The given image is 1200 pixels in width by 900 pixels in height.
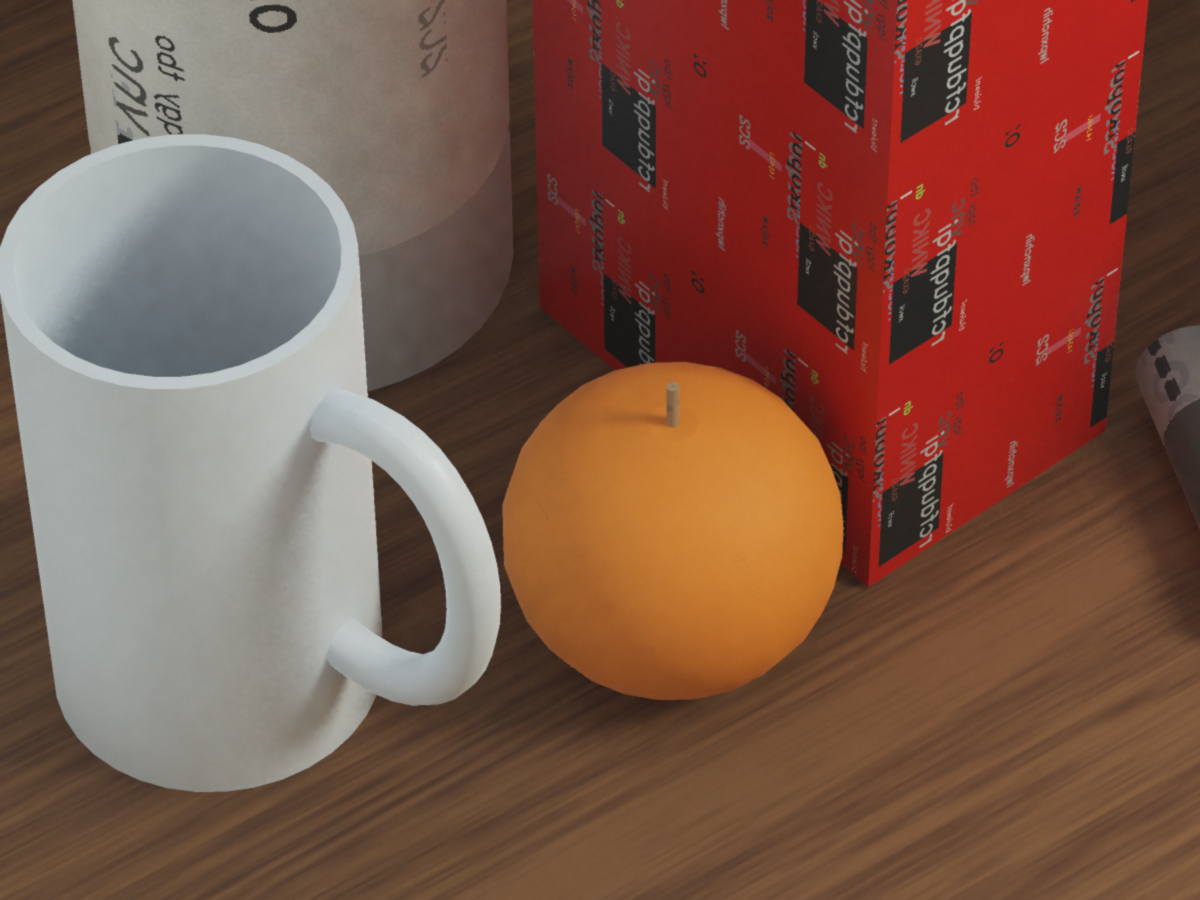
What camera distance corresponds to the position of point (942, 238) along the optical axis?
92.5cm

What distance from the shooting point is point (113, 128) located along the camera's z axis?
989 mm

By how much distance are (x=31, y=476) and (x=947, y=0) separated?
0.630ft

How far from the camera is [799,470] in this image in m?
0.936

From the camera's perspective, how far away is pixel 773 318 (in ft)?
3.150

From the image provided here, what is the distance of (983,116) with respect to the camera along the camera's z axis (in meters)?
0.909

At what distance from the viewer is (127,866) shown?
3.079 feet

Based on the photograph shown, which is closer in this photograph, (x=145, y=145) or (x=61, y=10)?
(x=145, y=145)

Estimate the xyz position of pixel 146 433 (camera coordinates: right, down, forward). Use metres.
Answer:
(-0.081, -0.003, 0.876)

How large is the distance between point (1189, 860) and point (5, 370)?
27.2 centimetres

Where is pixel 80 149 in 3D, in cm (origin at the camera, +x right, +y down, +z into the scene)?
(-11.4, -6.6, 107.3)

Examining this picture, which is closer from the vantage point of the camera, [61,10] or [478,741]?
[478,741]

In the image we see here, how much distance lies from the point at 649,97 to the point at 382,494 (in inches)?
4.19

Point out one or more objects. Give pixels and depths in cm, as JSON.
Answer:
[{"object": "mug", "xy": [218, 474], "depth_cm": 88.5}]

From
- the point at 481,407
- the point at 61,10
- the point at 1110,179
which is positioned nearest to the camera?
the point at 1110,179

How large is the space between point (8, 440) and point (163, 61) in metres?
0.100

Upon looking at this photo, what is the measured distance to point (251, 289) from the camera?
935 millimetres

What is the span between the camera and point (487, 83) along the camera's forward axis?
0.991m
